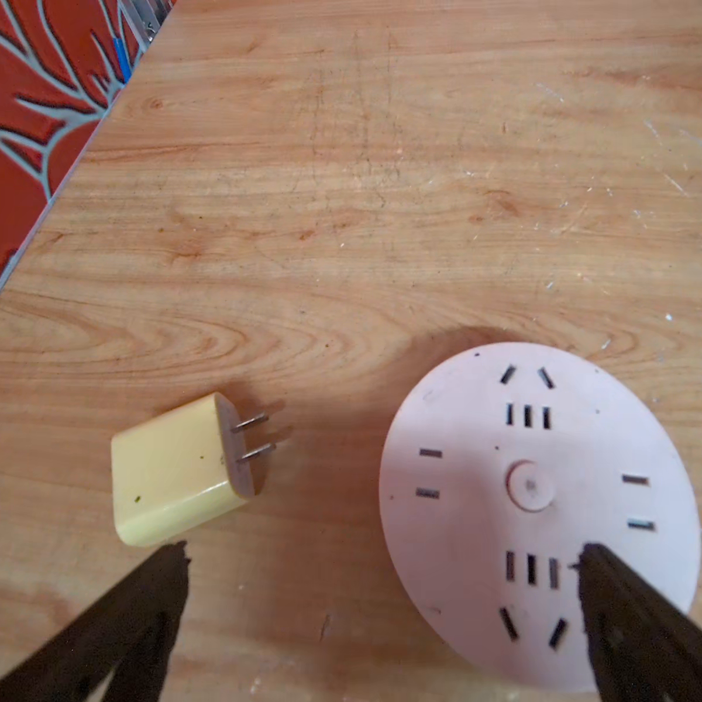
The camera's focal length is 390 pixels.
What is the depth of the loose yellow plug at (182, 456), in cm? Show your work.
Actual size ≈ 4.3 cm
Edge pixels: (164, 413), (210, 520)
Size in pixels = √((210 − 164)² + (520 − 413)²) = 116 px
Depth = focal length × actual size ÷ size in pixels = 390 × 4.3 ÷ 116 = 14.5 cm
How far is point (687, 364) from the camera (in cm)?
16.8
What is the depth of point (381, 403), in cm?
17.4
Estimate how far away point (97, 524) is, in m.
0.165
